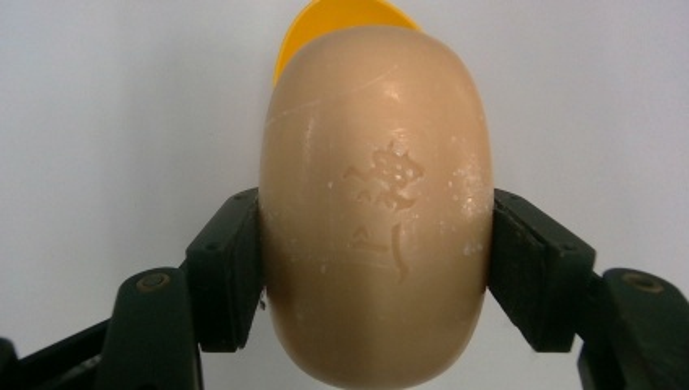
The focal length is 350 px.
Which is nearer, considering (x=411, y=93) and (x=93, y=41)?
(x=411, y=93)

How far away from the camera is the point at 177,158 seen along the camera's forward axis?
0.18m

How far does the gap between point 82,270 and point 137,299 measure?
0.501 ft

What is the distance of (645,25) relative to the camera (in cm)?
20.7

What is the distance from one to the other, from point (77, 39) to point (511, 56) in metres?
0.23

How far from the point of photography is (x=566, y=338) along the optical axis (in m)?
0.07

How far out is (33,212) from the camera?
0.18 metres

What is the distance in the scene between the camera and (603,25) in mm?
205

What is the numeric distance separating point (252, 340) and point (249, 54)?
0.15 m

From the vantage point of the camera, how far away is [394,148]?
0.242ft

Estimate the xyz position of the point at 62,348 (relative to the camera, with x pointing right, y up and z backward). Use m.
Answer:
(-0.049, -0.027, -0.062)

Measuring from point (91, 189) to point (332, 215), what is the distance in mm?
166

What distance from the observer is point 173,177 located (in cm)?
18.4

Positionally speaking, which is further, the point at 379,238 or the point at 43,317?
the point at 43,317

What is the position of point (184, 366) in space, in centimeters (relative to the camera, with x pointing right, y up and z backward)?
(-2.3, -2.4, -5.0)

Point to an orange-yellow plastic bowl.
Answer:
[345,17]

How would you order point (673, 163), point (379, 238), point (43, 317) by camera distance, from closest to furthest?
point (379, 238) < point (43, 317) < point (673, 163)

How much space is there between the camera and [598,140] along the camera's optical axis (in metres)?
0.20
